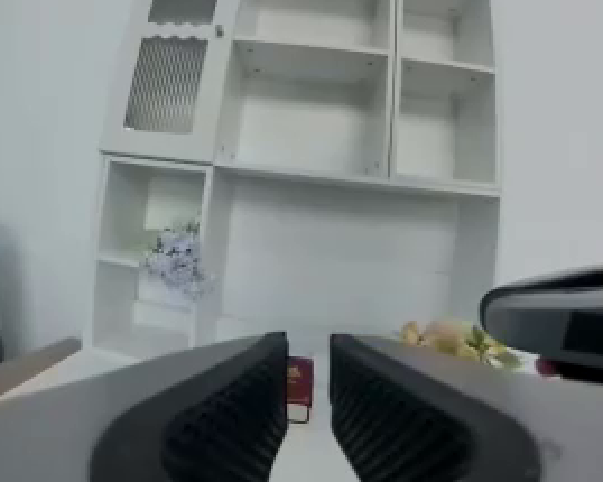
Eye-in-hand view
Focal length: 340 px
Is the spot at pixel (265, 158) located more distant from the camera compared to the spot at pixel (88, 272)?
Yes.
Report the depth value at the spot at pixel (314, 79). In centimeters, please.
93.8
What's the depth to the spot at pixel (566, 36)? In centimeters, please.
93.1
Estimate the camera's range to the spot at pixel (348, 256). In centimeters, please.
101.7
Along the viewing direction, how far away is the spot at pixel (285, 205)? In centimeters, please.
100.4
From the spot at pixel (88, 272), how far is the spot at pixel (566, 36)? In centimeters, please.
175.7
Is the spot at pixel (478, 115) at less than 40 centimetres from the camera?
No.
